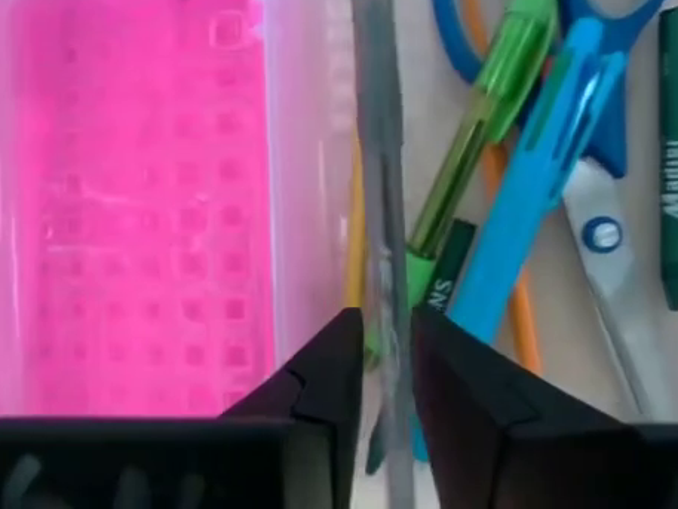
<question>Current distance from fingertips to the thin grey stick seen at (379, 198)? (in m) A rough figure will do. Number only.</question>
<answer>0.05</answer>
